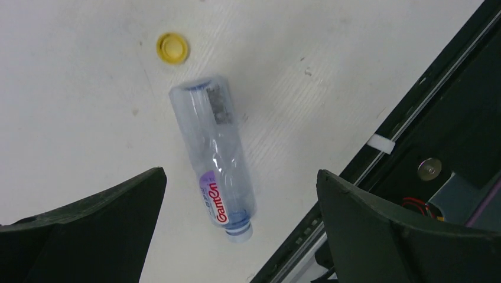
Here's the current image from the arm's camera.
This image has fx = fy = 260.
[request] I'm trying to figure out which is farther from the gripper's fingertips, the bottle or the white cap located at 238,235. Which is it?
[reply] white cap
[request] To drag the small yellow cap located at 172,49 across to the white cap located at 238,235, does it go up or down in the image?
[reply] down
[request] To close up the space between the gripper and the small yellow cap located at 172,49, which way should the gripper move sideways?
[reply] left
